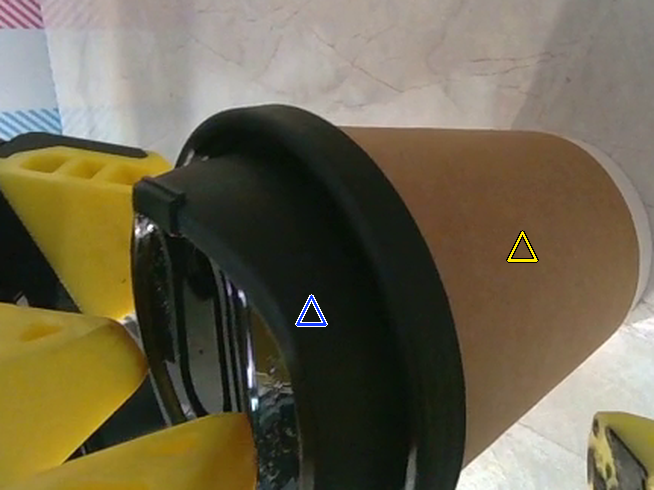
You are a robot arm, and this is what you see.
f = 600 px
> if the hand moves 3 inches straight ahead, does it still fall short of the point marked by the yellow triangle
No.
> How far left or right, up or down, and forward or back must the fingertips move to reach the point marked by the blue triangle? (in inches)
Shift 0.6 inches left, 1.0 inches up and 0.0 inches back.
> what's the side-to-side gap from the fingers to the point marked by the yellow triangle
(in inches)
Close to 0.8 inches right.
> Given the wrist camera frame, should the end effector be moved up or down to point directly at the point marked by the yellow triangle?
Looks like up.
